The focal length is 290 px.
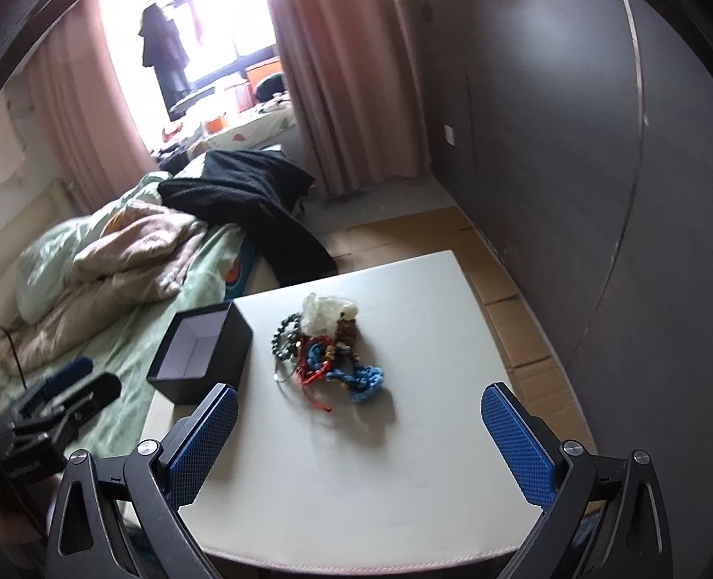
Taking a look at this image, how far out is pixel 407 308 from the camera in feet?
1.10

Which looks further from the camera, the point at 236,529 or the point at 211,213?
the point at 211,213

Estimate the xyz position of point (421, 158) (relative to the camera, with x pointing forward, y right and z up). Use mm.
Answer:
(1576, 387, 787)

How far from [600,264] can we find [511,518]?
1.738 ft

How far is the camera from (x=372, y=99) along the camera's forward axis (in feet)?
4.36

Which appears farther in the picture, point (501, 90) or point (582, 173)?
point (501, 90)

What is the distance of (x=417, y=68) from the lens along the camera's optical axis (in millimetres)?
1198

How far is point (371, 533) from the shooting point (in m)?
0.16

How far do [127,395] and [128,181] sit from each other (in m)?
1.91

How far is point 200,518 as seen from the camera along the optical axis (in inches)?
7.28

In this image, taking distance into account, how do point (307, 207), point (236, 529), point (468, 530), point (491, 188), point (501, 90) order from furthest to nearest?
point (307, 207)
point (491, 188)
point (501, 90)
point (236, 529)
point (468, 530)

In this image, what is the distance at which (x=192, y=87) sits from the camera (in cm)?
163.7

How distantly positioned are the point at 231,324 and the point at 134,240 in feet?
1.44

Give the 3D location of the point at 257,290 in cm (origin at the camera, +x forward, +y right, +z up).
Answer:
(81.1, -28.7, 0.0)

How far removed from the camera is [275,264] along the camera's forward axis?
0.92 m

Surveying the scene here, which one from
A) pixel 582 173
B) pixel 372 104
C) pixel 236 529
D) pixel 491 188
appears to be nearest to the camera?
pixel 236 529

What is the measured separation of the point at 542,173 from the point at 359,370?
66.4 centimetres

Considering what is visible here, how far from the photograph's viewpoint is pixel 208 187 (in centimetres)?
72.7

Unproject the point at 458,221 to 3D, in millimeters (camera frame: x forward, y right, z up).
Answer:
(1260, 473, 320)

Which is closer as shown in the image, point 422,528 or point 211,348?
point 422,528

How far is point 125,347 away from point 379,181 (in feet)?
5.14

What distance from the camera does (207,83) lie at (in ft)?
6.22

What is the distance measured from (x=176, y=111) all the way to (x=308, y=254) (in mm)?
1550
